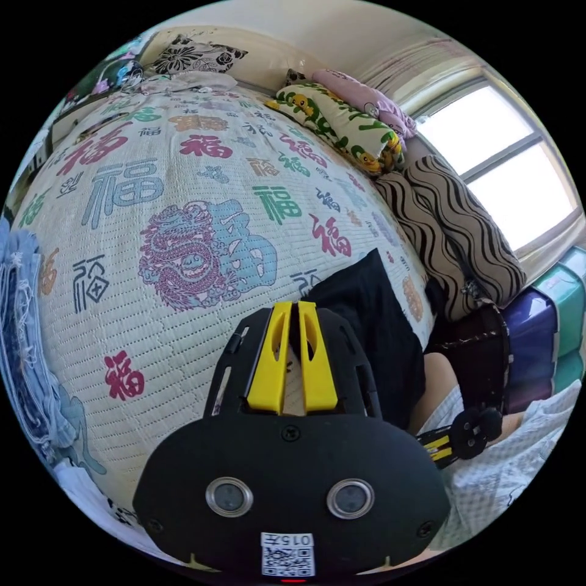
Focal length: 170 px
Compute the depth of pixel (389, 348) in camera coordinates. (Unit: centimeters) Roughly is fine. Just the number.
29
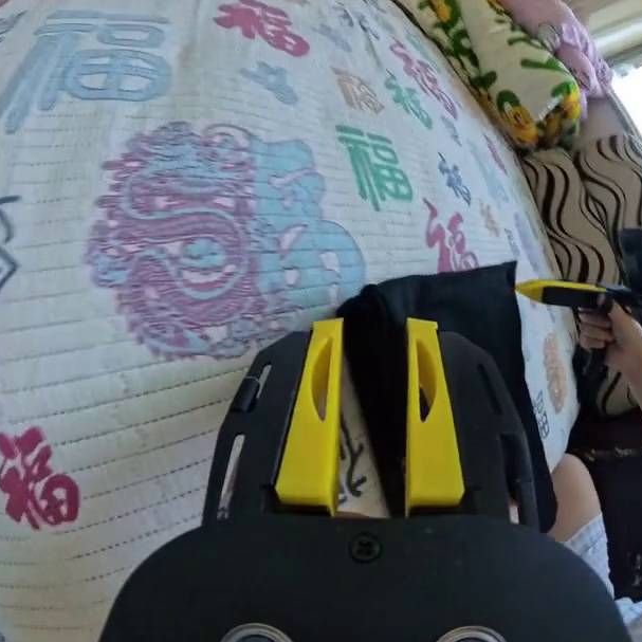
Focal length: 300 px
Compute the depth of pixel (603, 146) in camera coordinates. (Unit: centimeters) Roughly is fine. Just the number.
67
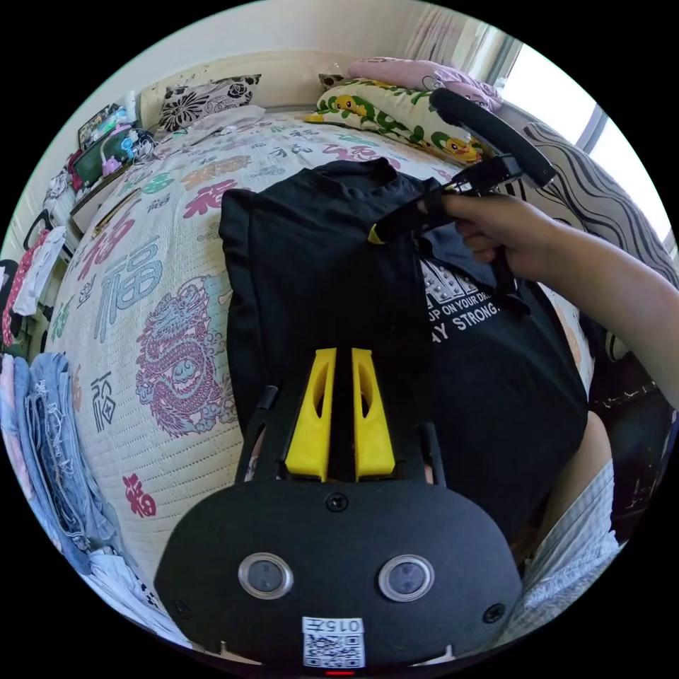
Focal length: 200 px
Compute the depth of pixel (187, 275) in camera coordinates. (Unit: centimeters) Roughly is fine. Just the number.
20
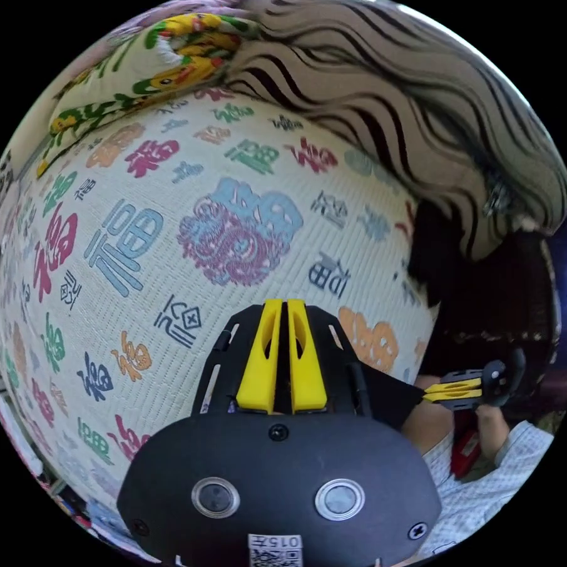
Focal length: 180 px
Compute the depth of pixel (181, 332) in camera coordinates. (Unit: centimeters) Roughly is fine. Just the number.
21
